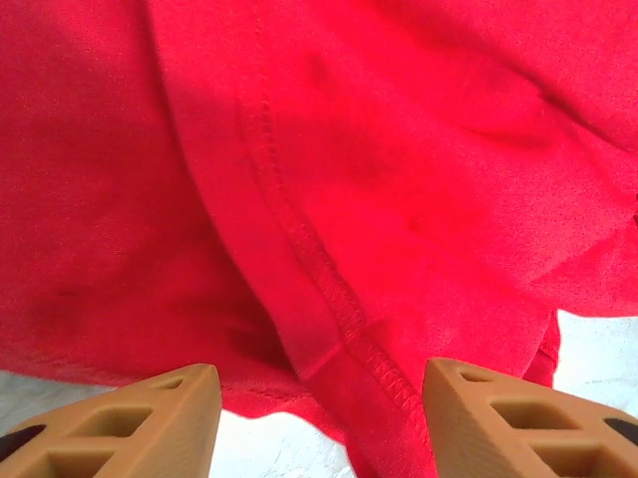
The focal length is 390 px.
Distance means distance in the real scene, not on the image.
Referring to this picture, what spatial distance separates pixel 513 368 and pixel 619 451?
9.8cm

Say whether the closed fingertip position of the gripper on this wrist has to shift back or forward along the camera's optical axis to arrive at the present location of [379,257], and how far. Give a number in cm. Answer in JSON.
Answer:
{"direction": "forward", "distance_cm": 1.9}

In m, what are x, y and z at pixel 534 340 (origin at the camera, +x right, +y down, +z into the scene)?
(0.086, 0.041, 0.151)

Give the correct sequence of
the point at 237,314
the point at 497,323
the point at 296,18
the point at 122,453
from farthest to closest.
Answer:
1. the point at 497,323
2. the point at 237,314
3. the point at 296,18
4. the point at 122,453

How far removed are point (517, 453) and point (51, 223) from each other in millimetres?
94

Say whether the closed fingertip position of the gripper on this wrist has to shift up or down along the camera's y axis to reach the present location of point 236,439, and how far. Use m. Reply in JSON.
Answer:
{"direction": "down", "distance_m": 0.028}

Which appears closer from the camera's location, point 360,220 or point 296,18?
point 296,18

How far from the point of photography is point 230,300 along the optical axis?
103 millimetres

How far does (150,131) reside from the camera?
3.31 inches

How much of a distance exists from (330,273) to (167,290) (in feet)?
0.136

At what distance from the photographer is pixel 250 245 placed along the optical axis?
0.096 metres

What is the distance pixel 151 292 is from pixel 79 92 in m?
0.046

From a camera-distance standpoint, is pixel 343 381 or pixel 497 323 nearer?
pixel 343 381

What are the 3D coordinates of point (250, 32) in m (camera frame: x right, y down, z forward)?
(-0.014, -0.043, 0.081)

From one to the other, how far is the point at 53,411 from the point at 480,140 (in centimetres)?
11.8

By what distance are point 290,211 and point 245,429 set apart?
2.81 inches

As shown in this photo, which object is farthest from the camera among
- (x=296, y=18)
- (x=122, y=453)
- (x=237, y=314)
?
(x=237, y=314)

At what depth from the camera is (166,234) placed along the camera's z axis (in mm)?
94

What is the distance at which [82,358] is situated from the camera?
8.6 cm

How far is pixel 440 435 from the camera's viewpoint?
0.084m

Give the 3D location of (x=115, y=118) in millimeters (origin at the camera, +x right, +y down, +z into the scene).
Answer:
(-42, -25, 80)

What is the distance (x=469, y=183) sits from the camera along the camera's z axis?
11.0 centimetres

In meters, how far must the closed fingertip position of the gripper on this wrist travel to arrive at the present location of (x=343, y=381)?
0.016

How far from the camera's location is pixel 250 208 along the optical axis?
95mm

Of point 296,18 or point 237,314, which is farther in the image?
point 237,314

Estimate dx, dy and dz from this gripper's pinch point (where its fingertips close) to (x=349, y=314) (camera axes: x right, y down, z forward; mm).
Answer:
(9, -13, 13)

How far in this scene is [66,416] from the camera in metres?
0.068
